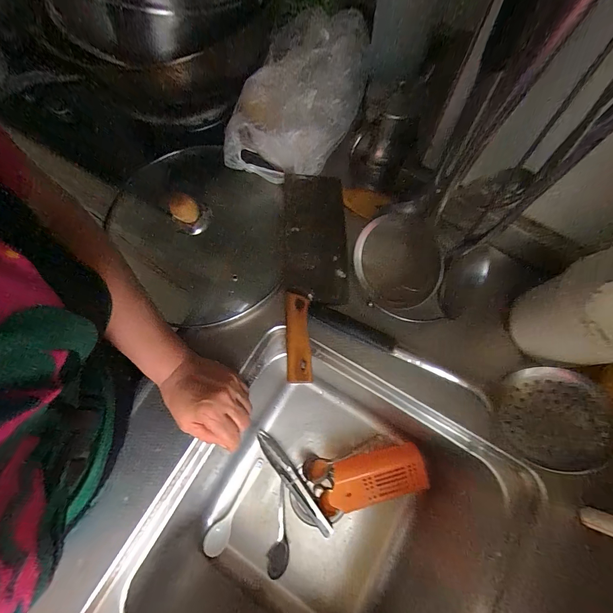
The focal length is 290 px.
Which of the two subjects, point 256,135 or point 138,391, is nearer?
point 138,391

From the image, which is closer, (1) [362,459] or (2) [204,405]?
(2) [204,405]

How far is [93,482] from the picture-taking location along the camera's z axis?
10.78 inches

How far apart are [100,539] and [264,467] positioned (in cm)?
28.4

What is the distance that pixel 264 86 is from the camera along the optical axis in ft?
1.372

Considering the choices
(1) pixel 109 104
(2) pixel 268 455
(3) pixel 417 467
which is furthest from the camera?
(2) pixel 268 455

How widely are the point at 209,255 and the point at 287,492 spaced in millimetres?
471

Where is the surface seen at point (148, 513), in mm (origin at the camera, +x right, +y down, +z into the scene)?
(-192, 251, 355)

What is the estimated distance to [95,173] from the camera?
495 millimetres

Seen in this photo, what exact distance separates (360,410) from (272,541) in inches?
10.93

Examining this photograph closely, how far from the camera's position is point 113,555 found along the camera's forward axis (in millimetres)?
335

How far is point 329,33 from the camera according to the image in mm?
342

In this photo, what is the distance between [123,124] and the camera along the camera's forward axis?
44.6 cm

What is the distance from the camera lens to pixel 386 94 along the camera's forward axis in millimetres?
368

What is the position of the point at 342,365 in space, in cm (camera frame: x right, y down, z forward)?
(5.0, 8.2, 40.8)

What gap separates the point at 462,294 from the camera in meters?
0.528

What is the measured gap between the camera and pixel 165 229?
20.82 inches

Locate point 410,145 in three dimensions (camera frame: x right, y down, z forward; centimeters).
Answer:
(15.2, -23.6, 42.9)

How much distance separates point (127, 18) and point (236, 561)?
79.1 cm

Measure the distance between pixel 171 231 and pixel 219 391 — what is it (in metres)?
0.332

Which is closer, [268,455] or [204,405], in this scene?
[204,405]

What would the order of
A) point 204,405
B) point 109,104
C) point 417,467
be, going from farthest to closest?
1. point 417,467
2. point 109,104
3. point 204,405

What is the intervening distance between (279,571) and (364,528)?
16.9 cm
